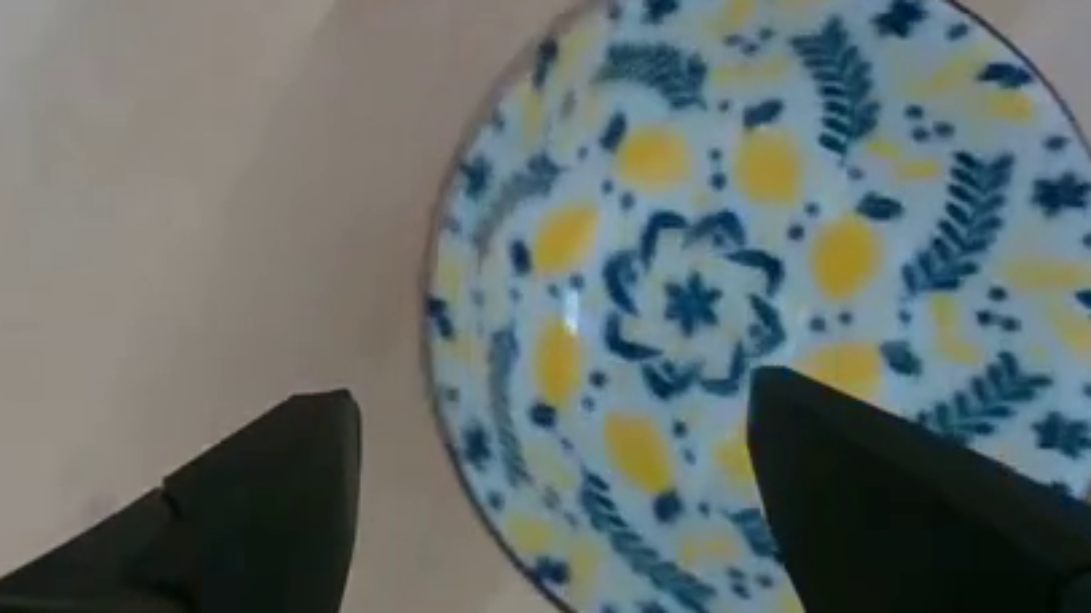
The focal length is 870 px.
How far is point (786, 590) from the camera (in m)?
0.165
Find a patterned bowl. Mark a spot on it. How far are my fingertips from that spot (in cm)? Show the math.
Where the fingertips would meet: at (547, 401), depth ~ 11.0 cm
Patterned bowl: at (772, 181), depth ~ 18.8 cm
Ahead = object depth - fingertip depth = 18.8 - 11.0 = 7.8 cm
Right of the fingertips ~ 5.6 cm
Down from the fingertips ~ -3.4 cm
Distance = sqrt(ahead**2 + right**2 + down**2) = sqrt(7.8**2 + 5.6**2 + (-3.4)**2) = 10.2 cm
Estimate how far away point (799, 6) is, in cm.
15.6
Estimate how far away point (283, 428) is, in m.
0.089
